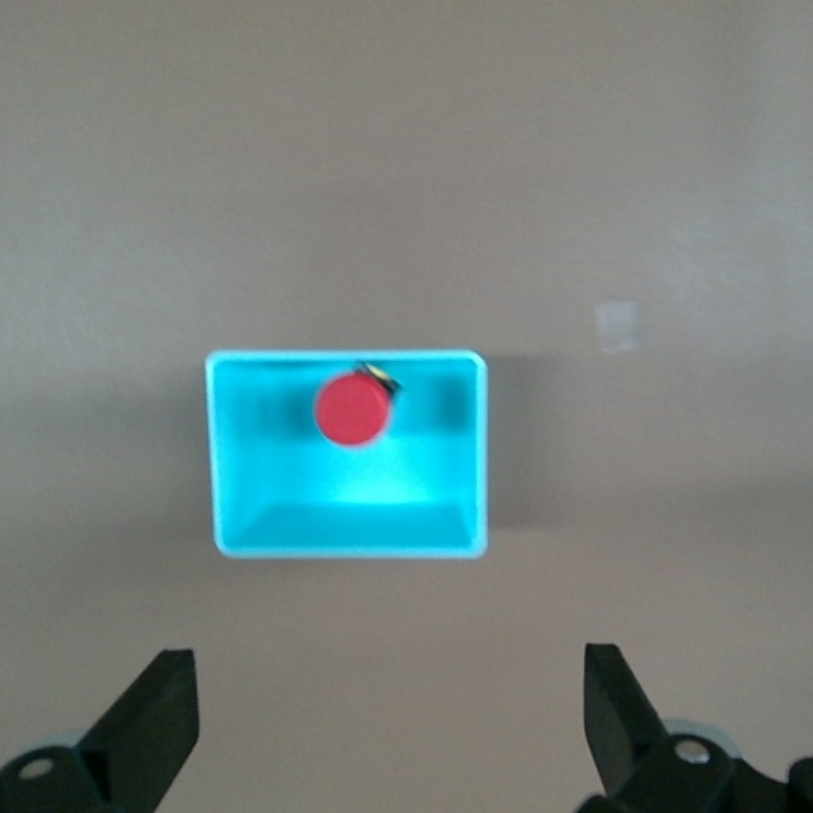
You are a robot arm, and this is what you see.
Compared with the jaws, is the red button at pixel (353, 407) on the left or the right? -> left
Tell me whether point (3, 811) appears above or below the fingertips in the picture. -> below
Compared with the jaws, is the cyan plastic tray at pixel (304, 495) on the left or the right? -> left
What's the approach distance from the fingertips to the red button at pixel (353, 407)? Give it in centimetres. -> 17.2
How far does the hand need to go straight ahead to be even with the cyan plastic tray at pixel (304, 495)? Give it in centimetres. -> 24.9
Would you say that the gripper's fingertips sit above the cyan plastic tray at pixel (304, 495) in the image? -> no
